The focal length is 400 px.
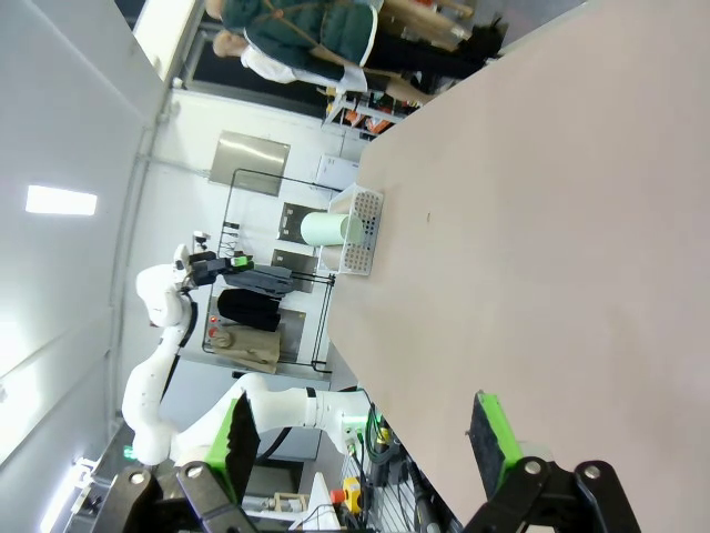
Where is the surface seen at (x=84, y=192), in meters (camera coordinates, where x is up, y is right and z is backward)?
(0.662, -2.040, -2.493)

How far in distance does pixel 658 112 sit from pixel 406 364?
0.513m

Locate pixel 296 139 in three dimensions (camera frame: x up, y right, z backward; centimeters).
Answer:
(149.5, -63.1, -405.4)

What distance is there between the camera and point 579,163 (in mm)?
335

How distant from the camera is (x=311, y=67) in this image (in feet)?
6.229

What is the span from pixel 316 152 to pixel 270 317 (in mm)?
1796

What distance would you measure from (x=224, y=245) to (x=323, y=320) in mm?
1327

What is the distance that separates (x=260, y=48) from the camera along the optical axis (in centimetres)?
170.7

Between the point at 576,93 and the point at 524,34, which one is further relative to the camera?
the point at 524,34

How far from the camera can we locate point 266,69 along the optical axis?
2.043m

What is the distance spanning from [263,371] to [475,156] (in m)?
3.851

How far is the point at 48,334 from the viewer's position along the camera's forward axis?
224.8 centimetres

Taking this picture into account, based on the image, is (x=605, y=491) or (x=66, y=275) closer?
(x=605, y=491)

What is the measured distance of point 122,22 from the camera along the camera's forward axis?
2073 mm

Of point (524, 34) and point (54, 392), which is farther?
point (54, 392)

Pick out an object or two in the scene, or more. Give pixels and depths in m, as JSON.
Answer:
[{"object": "basket", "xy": [362, 232], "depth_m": 0.905}]

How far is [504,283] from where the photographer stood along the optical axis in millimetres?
431

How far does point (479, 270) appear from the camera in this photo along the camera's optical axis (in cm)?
48.4
